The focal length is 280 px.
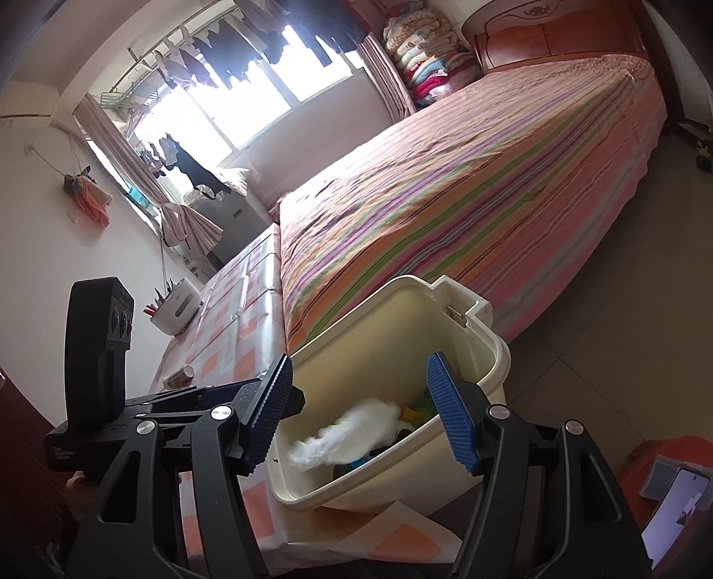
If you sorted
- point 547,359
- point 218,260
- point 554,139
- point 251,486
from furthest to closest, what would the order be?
point 218,260 → point 547,359 → point 554,139 → point 251,486

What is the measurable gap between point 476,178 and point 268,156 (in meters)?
2.588

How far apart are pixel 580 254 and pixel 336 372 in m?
0.614

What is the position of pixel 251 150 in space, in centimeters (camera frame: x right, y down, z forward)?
(-108.0, -142.0, 234.1)

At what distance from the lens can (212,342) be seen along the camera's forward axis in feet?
1.769

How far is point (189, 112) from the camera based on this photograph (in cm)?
194.5

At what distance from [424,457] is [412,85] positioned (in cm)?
294.2

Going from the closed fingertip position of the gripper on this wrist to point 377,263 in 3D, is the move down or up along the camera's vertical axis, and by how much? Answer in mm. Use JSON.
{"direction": "up", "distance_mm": 77}

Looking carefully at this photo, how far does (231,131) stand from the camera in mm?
2209

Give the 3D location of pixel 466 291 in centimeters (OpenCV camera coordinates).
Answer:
(9.2, 0.0, 22.1)

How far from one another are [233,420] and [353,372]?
0.245 metres

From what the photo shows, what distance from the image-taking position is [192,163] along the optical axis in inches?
62.84

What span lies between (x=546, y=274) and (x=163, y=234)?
2076 mm

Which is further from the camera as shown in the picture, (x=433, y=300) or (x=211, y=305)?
(x=211, y=305)

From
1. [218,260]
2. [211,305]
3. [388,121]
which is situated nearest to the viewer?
[211,305]

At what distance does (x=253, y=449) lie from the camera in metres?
0.069

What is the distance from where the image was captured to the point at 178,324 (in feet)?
2.599

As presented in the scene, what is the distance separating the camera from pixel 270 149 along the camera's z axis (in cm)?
239.5

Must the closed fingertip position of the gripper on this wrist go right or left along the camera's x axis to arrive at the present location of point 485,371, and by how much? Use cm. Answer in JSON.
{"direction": "right", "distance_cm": 11.5}

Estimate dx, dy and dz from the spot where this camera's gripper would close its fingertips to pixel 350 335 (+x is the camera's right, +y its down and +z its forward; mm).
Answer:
(-10, 11, 168)

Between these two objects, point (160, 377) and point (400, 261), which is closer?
point (400, 261)

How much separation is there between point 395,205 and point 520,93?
818mm

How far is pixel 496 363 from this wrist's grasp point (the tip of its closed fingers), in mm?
95

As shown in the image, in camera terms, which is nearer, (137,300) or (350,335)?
(350,335)

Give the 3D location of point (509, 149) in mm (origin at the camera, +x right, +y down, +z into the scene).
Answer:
(274, -258, 394)

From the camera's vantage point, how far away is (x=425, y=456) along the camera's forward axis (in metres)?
0.169

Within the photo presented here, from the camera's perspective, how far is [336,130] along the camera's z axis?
8.116 ft
